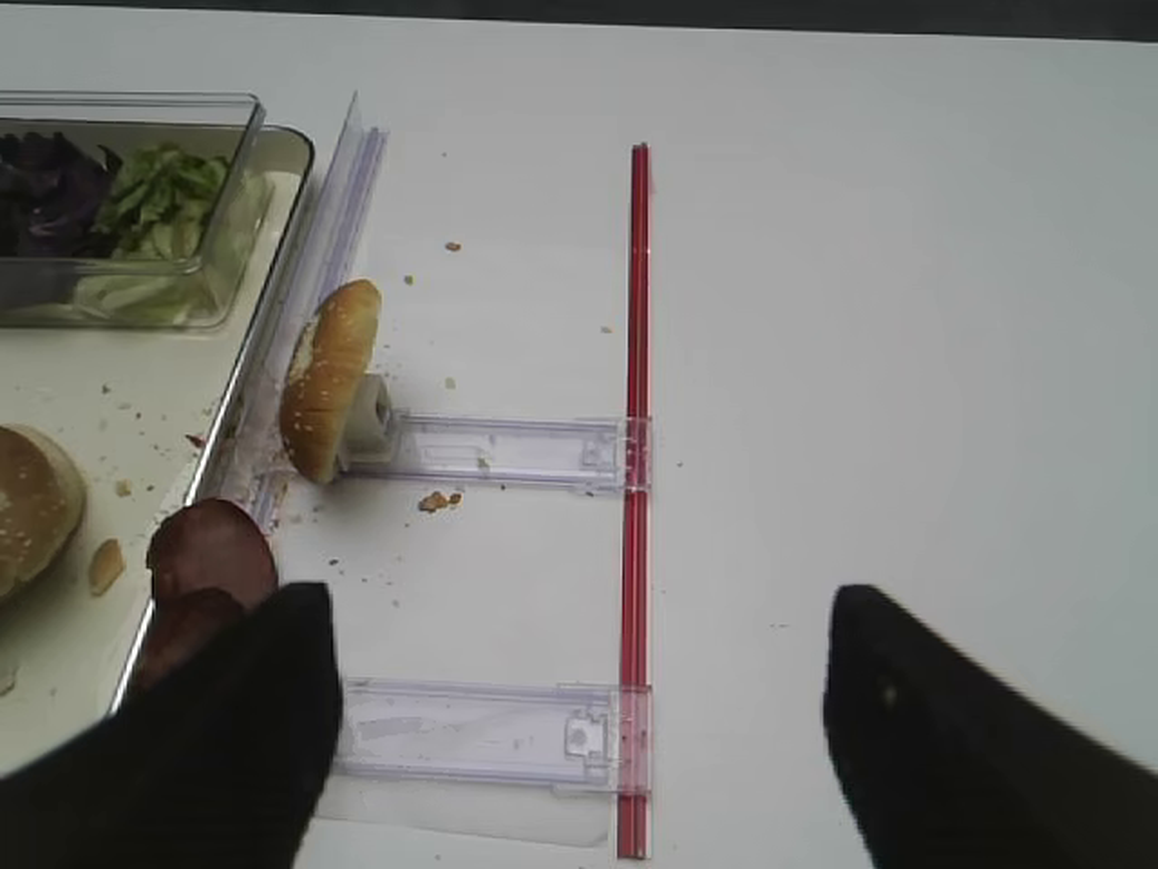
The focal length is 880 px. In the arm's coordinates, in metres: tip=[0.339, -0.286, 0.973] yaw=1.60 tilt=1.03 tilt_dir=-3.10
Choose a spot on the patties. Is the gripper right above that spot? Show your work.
Patties: pixel (208, 551)
Where the gripper would land: below the image
Offset right in the image ≈ -0.143 m
Offset up in the image ≈ 0.114 m
Image right, in the arm's axes = (cos(yaw), sin(yaw)) = (cos(1.60), sin(1.60)) = (-0.029, 1.000)
Image up, in the arm's axes = (-sin(yaw), cos(yaw)) = (-1.000, -0.029)
Move = offset right × image right + offset up × image up = -0.143 × (-0.029, 1.000) + 0.114 × (-1.000, -0.029) = (-0.110, -0.146) m
Target = tip + move = (0.339, -0.286) + (-0.110, -0.146) = (0.229, -0.432) m
Length of the move = √((-0.110)² + (-0.146)²) = 0.183 m
Lined up (within 0.02 m)? 0.183 ≥ 0.02, so no
